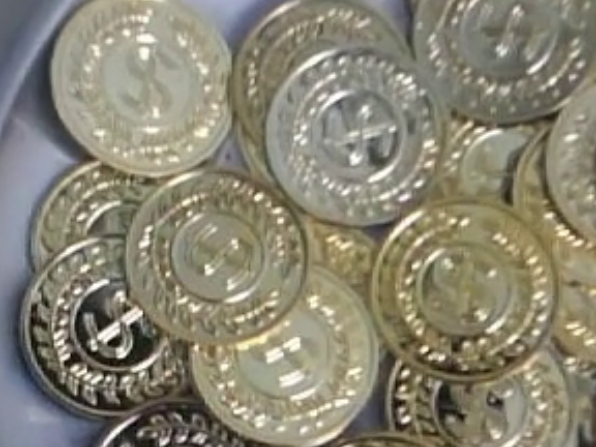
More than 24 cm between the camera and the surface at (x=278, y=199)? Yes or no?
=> No.
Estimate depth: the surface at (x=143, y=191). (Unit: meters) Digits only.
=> 0.185
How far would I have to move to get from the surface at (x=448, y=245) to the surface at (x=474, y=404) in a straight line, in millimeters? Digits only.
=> 29
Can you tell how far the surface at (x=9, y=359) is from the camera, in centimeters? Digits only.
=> 18.0
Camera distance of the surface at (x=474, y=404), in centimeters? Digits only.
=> 17.9
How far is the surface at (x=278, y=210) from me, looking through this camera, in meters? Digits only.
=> 0.185
